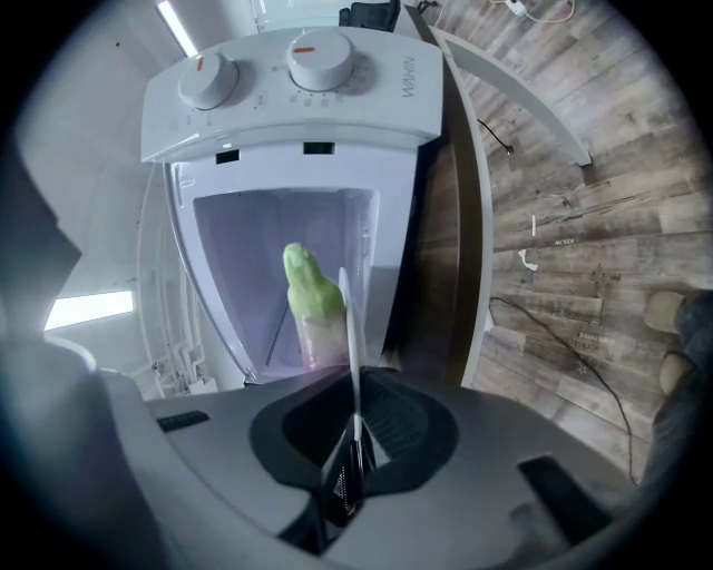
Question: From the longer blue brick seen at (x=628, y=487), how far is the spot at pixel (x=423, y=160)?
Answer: not in the image

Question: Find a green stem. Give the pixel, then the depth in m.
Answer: (x=309, y=286), 0.10 m

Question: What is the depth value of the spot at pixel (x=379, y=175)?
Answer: 0.12 m

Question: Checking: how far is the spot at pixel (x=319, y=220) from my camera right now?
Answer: 0.39 m

